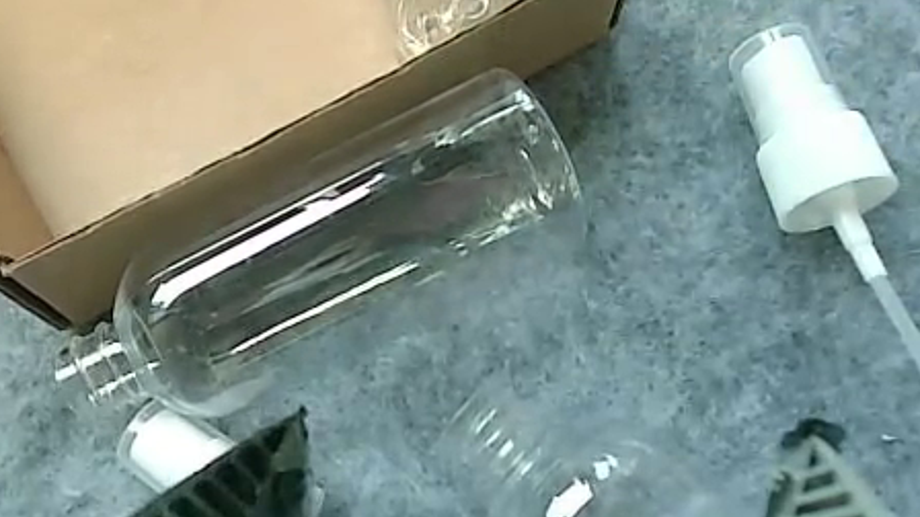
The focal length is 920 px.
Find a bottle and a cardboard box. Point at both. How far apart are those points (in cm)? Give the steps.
Bottle: pixel (463, 173), depth ≈ 18.9 cm
Cardboard box: pixel (120, 29), depth ≈ 24.1 cm
Difference across the image ≈ 9.3 cm
Depth difference = 24.1 − 18.9 = 5.2 cm
Straight-line distance = √(difference across the image² + depth difference²) = √(9.3² + 5.2²) = 10.7 cm
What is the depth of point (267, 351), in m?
0.205
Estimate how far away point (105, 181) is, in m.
0.228
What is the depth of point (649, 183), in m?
0.210
